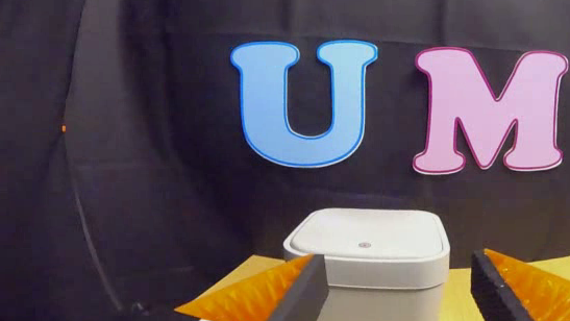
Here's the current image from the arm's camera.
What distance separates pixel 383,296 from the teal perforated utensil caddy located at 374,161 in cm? Not visible.
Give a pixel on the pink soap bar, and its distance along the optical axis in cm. No pink soap bar visible.
